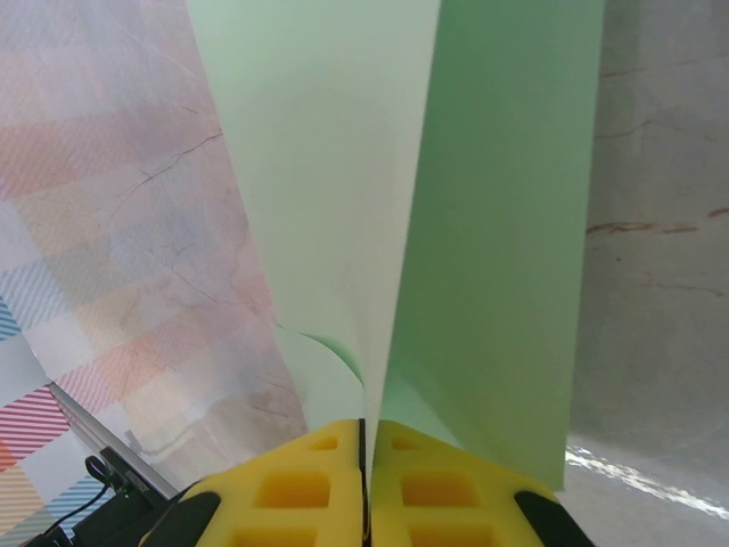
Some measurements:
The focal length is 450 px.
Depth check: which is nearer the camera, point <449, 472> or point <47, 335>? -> Point <449, 472> and point <47, 335> differ in depth, and the closer of them is point <449, 472>.
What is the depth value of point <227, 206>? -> The camera is separated from point <227, 206> by 13.6 centimeters.
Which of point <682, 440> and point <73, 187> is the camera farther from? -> Of the two, point <682, 440> and point <73, 187>, the farther is point <73, 187>.
